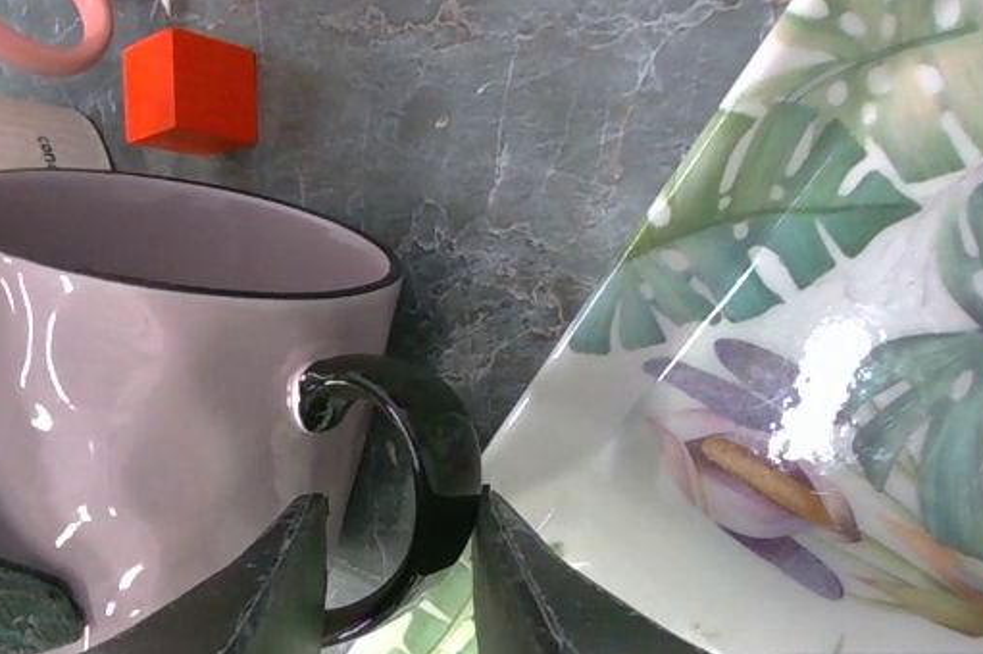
Operator: At a constant speed, which of the wooden block located at <185, 72> or the mauve ceramic mug located at <162, 308> would the camera reach sooner if heading straight for it?
Robot: the mauve ceramic mug
Operator: Would pulling the wooden block located at <185, 72> to the left bring it closer to the centre of the photo?
Robot: no
Operator: Would a depth camera at this viewpoint give the mauve ceramic mug located at <162, 308> a greater depth reading than the wooden block located at <185, 72>?
Robot: no
